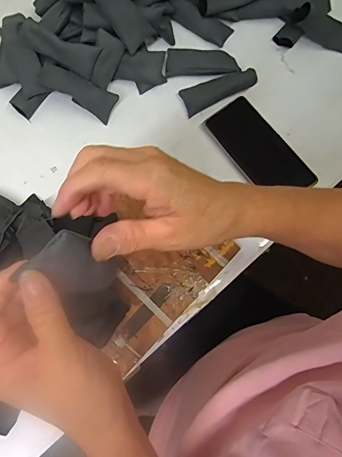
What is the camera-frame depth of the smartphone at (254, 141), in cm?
49.6
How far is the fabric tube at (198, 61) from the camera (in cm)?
52.6
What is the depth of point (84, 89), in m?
0.492
